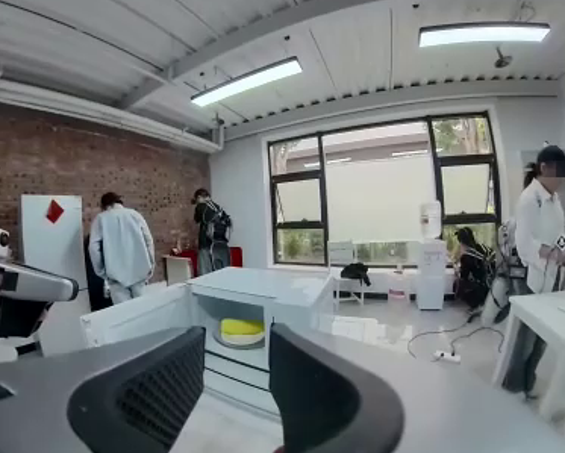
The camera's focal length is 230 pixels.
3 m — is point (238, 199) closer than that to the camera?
No.
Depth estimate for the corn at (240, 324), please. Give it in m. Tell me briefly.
It's about 0.79 m away.
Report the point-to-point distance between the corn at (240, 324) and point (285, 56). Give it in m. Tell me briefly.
Looks like 2.54 m.
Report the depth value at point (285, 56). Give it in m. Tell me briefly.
It's roughly 2.10 m from the lens.
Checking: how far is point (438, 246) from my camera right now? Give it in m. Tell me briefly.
I'd estimate 2.59 m.
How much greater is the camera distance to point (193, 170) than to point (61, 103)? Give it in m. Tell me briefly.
2.36 m.
